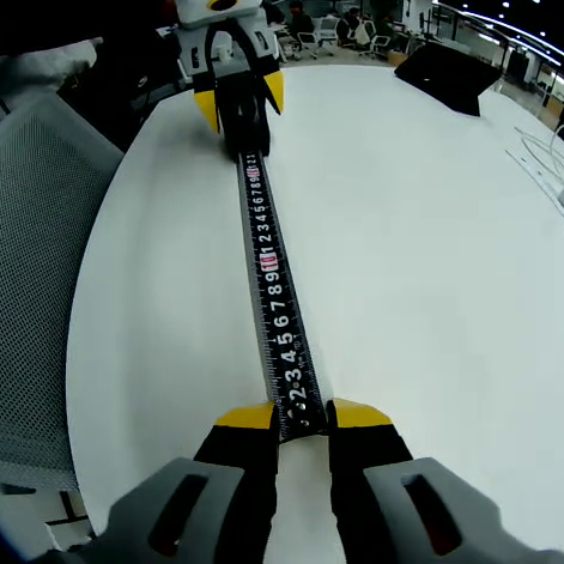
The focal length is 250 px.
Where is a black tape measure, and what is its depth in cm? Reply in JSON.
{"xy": [287, 363], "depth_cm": 12.9}
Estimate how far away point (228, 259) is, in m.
0.18
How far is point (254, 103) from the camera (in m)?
0.19
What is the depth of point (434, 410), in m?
0.12
